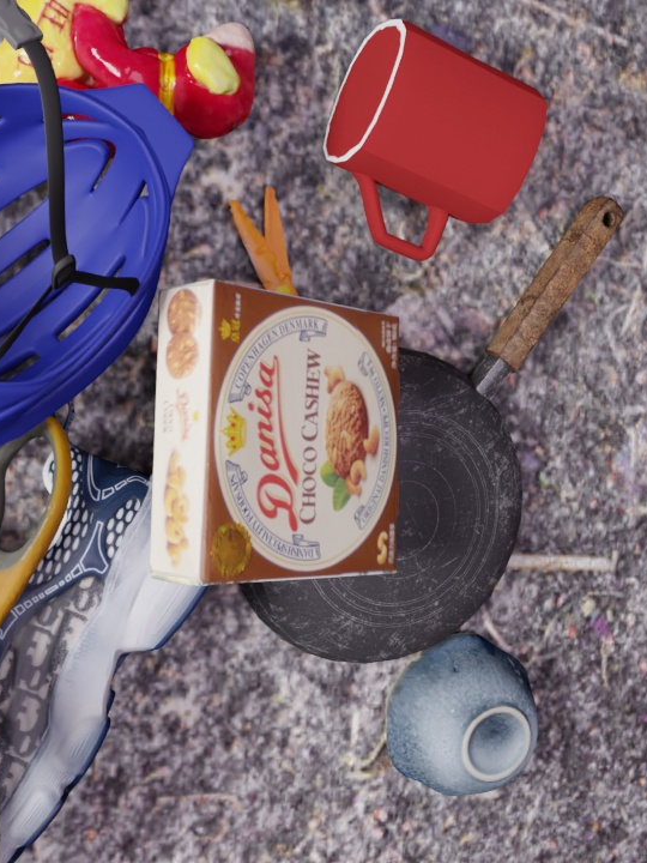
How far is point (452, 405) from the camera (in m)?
0.66
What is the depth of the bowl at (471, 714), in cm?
71.0
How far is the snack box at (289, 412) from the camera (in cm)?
56.8
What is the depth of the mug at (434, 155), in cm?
63.5
